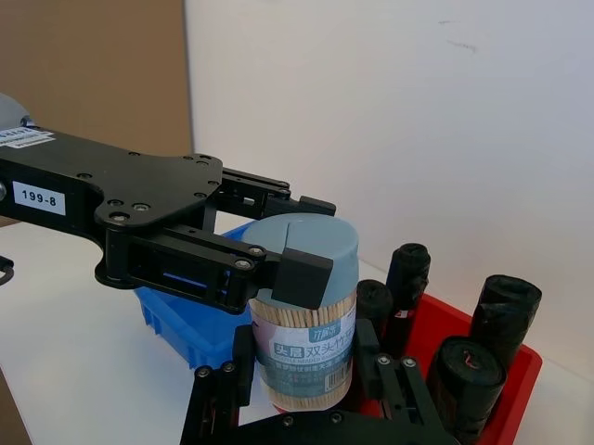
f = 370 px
So how far away from us is pixel (x=417, y=181) in this picture, in inches? Roughly is fine. Don't use digits.
Answer:
Twenty inches
Checking: how far is pixel (x=391, y=285) from my camera right now, in inches? Roughly is fine. Don't use digits.
Answer:
Fifteen inches
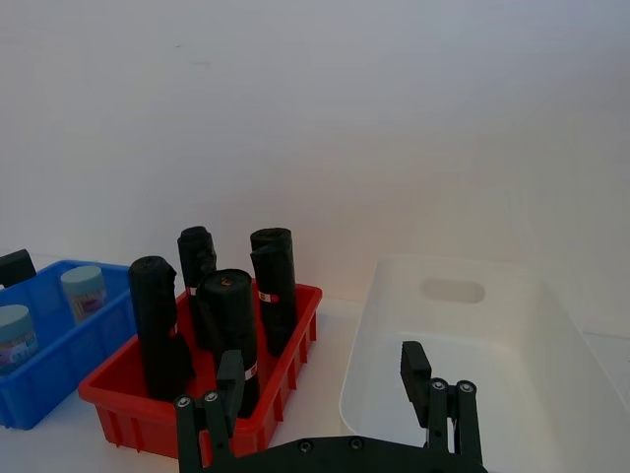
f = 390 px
So how far away from us is pixel (x=272, y=440) in this picture, in inches? Roughly is fine. Don't use digits.
Answer:
Fifteen inches
Checking: how far is pixel (x=405, y=440) from my camera right now, in inches? Roughly is fine. Don't use digits.
Answer:
Fifteen inches
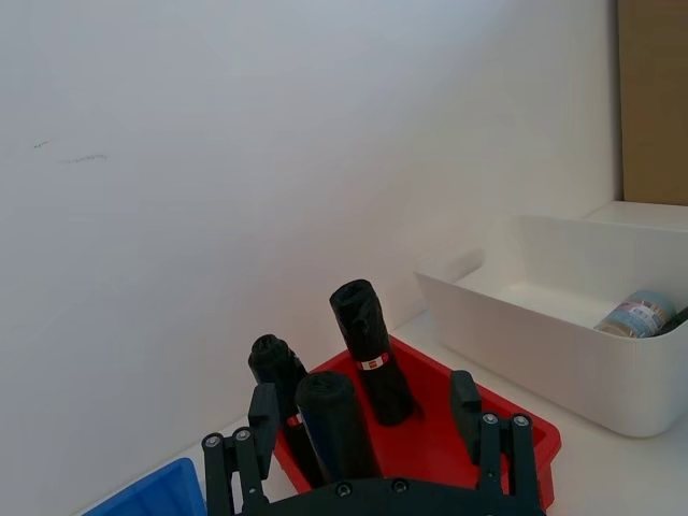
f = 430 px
So how far away from us is pixel (x=505, y=317) in this picture, in inches? Roughly is fine. Don't use digits.
Answer:
Sixteen inches
Checking: how far is pixel (x=630, y=84) from my camera right now, in inches? Roughly is fine. Don't use digits.
Answer:
Twenty-nine inches
